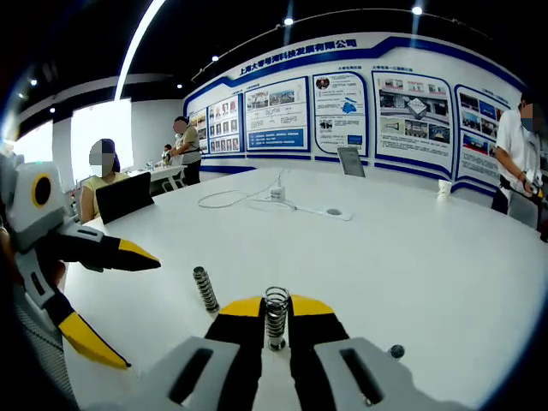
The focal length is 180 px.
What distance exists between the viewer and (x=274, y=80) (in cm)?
213.4

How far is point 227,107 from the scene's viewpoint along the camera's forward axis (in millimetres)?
2855

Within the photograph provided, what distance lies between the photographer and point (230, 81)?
260.0 centimetres

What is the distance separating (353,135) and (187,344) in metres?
2.219

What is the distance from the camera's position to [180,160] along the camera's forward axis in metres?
2.235

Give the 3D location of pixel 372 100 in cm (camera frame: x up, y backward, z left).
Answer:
(124.5, -152.1, -106.8)

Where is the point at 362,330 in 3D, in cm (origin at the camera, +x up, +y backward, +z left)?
(-12.0, -13.7, -8.6)

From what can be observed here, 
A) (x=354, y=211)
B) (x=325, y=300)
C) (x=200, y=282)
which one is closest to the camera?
(x=200, y=282)

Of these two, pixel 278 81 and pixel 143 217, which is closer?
pixel 143 217

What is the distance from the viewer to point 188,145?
7.150ft

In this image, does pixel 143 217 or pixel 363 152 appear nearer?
pixel 143 217

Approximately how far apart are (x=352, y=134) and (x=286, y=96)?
1.078 metres

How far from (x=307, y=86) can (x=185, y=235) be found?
2.380 m

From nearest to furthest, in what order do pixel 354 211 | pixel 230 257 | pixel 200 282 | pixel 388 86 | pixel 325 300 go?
pixel 200 282 < pixel 325 300 < pixel 230 257 < pixel 354 211 < pixel 388 86

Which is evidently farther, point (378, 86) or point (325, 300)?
point (378, 86)

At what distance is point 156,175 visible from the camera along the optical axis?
1.735 m

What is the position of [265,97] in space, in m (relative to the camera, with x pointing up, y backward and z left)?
(1.745, -2.336, 0.188)

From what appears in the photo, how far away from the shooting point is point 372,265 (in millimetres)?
234

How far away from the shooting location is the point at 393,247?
0.274 meters

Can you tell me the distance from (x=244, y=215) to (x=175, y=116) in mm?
4929

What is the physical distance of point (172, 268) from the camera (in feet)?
0.777

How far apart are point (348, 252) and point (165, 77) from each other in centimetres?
486.6

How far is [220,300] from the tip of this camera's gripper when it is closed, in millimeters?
104

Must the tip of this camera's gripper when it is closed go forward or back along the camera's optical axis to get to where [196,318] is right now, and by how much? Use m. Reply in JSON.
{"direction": "forward", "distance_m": 0.033}

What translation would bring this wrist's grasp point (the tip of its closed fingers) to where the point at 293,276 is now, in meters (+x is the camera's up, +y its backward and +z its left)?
(-0.024, -0.103, -0.017)

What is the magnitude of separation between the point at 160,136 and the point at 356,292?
504.5 centimetres

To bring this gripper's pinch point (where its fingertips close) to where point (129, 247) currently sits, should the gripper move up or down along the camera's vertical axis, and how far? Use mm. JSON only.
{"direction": "up", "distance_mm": 27}
